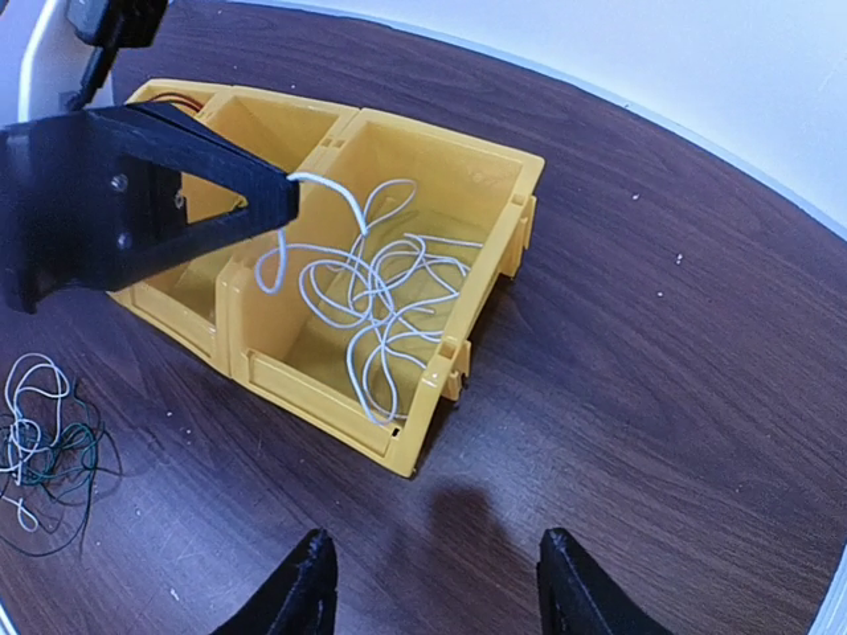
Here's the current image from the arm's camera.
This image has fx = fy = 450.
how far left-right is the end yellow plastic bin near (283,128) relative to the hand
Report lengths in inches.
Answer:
left 4.3 inches
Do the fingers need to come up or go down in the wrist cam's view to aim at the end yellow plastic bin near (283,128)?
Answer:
up
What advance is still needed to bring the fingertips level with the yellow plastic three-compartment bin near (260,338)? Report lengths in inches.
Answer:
6.0 inches
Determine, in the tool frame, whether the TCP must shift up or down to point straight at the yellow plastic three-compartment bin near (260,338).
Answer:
down
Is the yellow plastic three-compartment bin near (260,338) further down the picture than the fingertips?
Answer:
no
